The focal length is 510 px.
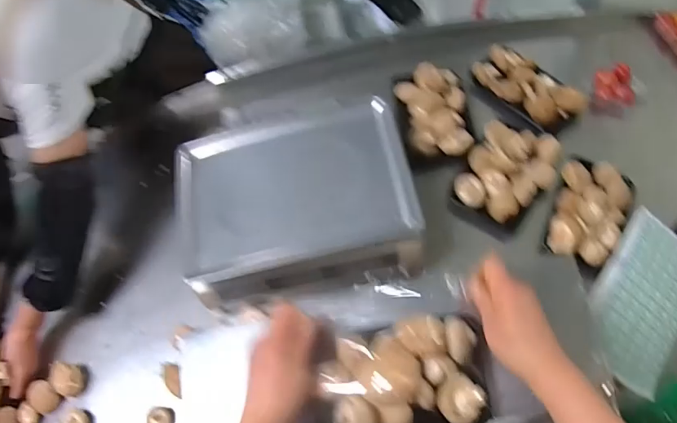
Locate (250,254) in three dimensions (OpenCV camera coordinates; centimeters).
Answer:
(-11.2, 5.3, 63.6)

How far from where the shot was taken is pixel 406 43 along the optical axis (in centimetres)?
88.9

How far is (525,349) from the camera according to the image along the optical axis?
16.17 inches

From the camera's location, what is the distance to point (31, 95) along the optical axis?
21.94 inches

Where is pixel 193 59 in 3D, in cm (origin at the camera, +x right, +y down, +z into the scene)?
(-28.0, -30.5, 92.8)

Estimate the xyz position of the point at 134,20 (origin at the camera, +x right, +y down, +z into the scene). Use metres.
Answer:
(-0.321, -0.319, 0.721)

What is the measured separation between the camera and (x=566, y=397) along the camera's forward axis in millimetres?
373

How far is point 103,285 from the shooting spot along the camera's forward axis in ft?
2.483

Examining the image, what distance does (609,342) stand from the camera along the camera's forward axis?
59.6 cm

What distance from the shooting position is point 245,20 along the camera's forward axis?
133.3cm

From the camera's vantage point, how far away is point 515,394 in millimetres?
474

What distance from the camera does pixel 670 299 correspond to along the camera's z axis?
59.8 cm

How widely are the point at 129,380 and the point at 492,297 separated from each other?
52.9 cm
